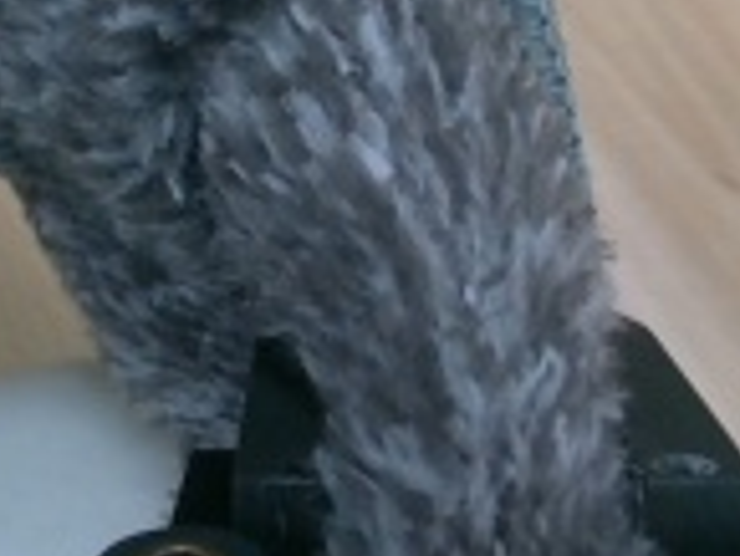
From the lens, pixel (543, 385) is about 7.5 centimetres away.
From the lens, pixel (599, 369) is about 7.9 centimetres away.
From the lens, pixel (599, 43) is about 25.2 centimetres away.
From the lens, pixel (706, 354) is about 22.4 centimetres away.
